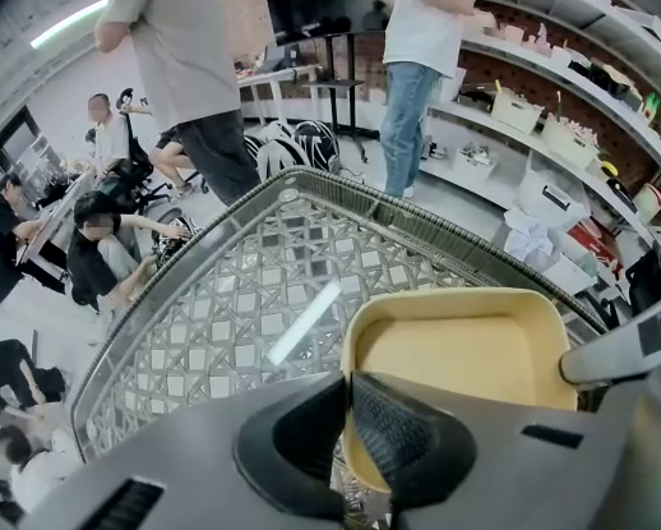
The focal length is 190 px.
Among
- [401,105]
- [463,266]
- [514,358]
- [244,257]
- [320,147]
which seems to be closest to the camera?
[514,358]

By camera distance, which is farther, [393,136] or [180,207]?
[180,207]

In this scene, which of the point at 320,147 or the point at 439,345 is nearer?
the point at 439,345

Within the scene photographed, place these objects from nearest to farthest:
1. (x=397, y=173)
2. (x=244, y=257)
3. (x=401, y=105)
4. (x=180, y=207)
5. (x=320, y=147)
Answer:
1. (x=244, y=257)
2. (x=401, y=105)
3. (x=397, y=173)
4. (x=320, y=147)
5. (x=180, y=207)

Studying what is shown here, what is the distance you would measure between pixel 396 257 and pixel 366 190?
0.381 feet

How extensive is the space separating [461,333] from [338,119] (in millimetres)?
2395

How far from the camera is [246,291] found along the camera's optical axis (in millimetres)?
214

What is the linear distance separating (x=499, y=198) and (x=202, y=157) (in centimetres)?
153.5

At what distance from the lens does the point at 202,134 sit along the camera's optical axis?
1.652ft

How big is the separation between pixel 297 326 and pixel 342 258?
3.63 inches

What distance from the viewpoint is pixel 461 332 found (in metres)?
0.128

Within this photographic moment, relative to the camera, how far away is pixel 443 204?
3.791ft

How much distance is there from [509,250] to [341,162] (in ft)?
4.545

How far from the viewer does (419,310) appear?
0.421ft

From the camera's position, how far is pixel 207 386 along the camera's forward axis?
15.8 cm

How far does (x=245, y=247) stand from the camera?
252 millimetres

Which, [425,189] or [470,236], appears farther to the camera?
[425,189]

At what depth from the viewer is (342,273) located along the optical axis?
0.702 feet

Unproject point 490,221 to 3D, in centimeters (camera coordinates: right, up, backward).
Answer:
(107.4, 31.3, -104.6)

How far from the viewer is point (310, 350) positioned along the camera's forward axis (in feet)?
0.563

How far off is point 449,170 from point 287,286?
1.390 meters

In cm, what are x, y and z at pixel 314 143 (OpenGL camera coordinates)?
(-11.4, 80.8, -117.7)

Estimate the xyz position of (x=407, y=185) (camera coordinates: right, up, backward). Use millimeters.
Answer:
(477, 505, -1112)
